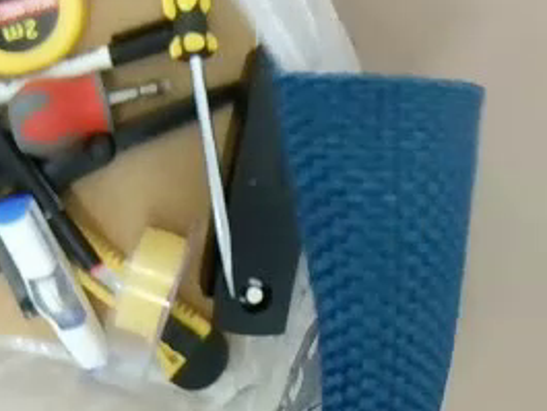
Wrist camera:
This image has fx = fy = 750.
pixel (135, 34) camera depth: 31.4 centimetres.
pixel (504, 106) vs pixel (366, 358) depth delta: 26.1 centimetres.
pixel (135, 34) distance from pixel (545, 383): 28.0 centimetres.
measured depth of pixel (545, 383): 38.7 centimetres.
